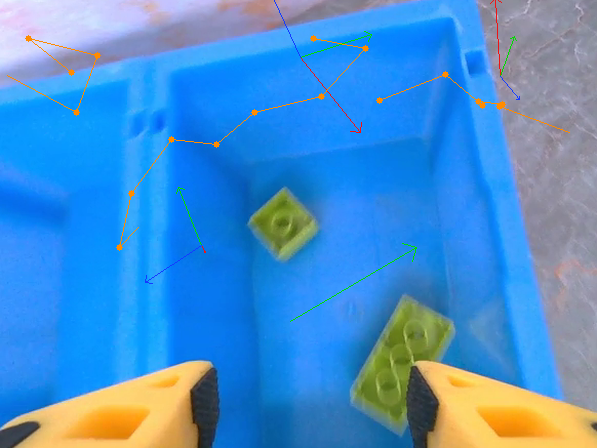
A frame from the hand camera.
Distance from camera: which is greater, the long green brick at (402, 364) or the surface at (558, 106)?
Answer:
The surface at (558, 106)
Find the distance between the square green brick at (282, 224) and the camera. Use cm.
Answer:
About 25.8cm
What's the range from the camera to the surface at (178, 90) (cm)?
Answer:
About 19.9cm
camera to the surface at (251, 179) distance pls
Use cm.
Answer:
About 28.8cm
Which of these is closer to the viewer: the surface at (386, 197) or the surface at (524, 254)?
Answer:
The surface at (524, 254)
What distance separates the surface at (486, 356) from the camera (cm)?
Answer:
About 17.6cm
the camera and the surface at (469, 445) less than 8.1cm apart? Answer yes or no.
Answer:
Yes
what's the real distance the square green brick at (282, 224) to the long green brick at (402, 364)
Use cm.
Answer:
About 11.0cm
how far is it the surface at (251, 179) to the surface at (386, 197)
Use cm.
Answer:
About 9.6cm
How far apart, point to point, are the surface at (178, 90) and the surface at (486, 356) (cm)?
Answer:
About 19.2cm
